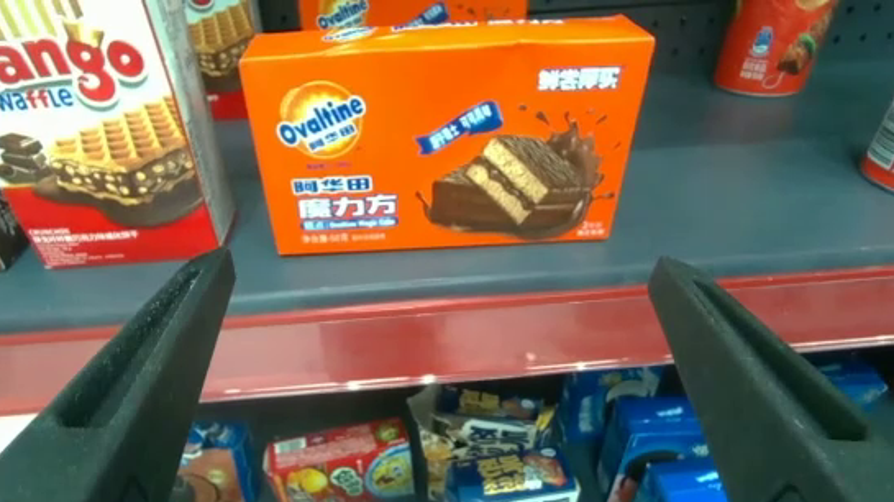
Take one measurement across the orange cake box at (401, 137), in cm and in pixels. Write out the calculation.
Actual size ≈ 17.3 cm
Opposite edges: (257, 145), (634, 126)
Apparent size = √((634 − 257)² + (145 − 126)²) = 377 px
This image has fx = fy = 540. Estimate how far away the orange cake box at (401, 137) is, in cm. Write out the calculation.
Depth = focal length × actual size / apparent size = 540 × 17.3 / 377 = 24.8 cm
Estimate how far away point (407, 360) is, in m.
0.255
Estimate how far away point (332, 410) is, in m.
0.618
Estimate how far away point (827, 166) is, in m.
0.337
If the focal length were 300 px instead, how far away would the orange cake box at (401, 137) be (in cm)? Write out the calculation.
Depth = focal length × actual size / apparent size = 300 × 17.3 / 377 = 13.8 cm
